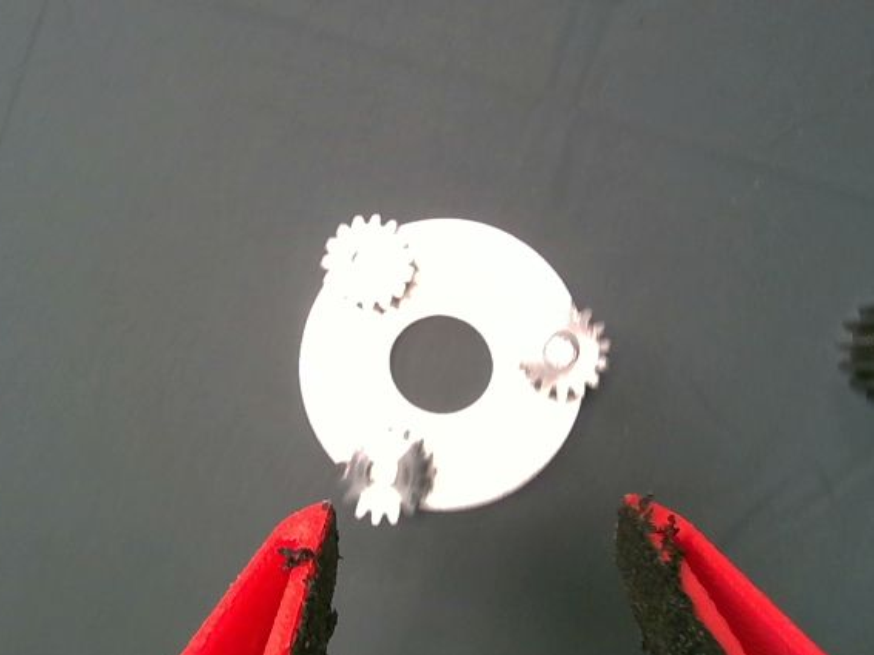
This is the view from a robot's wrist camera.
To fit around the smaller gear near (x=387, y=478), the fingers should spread 4 cm.
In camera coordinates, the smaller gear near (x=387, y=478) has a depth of 26 cm.
